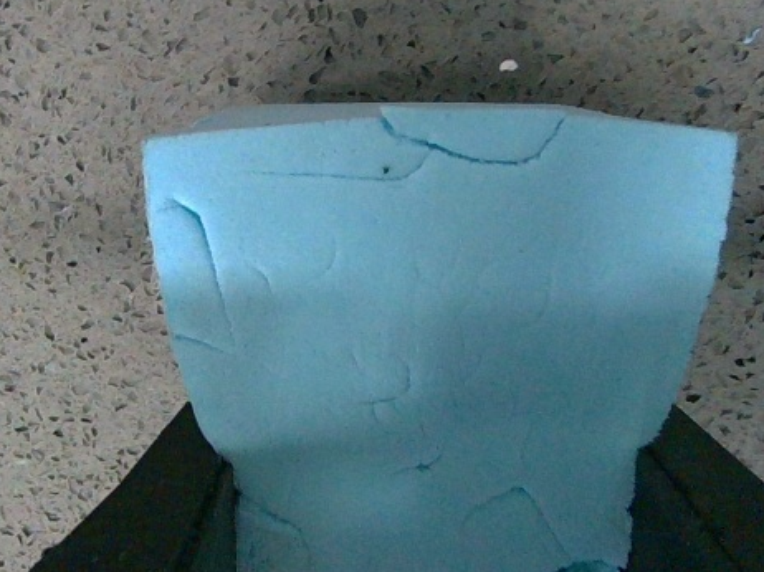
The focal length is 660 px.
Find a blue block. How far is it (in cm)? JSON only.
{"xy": [435, 306], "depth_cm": 6.9}
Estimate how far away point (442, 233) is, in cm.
6.8
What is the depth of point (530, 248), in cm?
6.7
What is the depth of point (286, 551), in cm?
7.6
